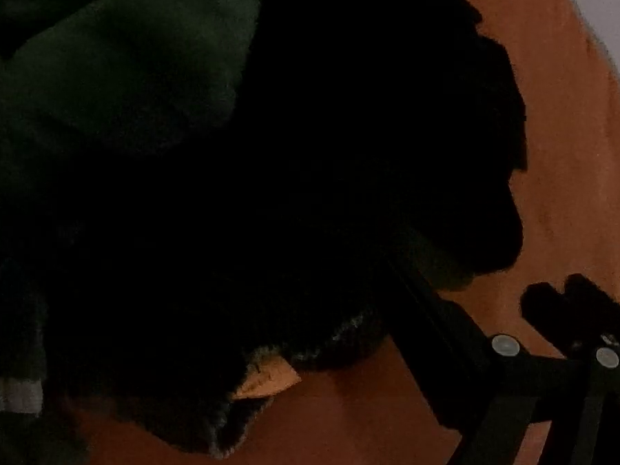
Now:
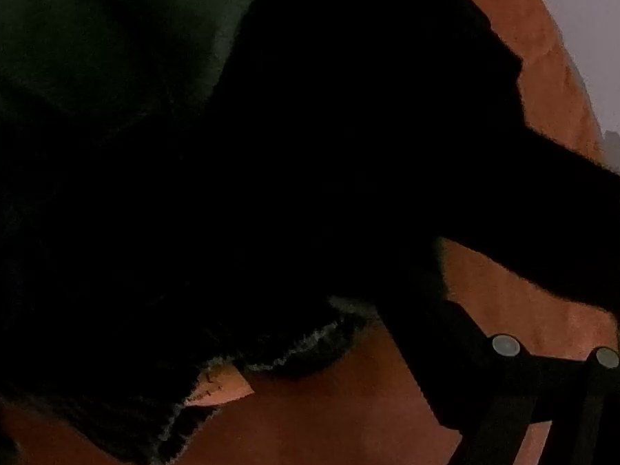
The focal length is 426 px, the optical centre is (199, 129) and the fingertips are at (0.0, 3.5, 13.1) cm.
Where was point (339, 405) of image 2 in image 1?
[386, 389]
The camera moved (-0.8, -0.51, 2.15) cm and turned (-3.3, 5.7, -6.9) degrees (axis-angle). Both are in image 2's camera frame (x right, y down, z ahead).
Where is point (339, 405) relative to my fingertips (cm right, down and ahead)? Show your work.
In image 1: (386, 389)
Lens distortion: too large to triangulate
Estimated depth ≈ 19.9 cm
Right of the camera ≈ 8.1 cm
Down from the camera ≈ 16.0 cm
Offset = (right, down, depth) − fingertips = (8.1, 16.0, 19.9) − (0.0, 3.5, 13.1) = (8.1, 12.5, 6.8) cm
Between the fingers? no
